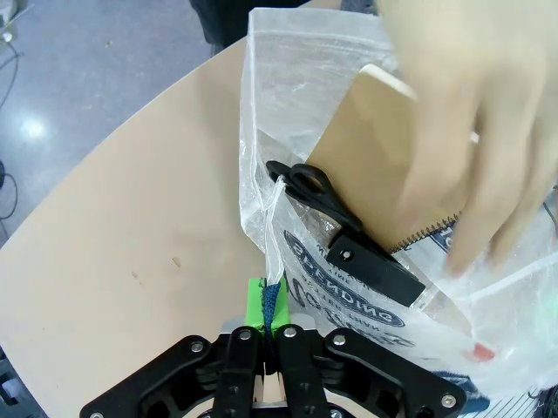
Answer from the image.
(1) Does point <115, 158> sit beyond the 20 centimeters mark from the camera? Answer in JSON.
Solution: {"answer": true}
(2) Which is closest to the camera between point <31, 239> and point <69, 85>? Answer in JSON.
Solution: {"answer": "point <31, 239>"}
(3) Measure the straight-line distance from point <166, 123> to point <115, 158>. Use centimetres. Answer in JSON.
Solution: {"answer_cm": 8}
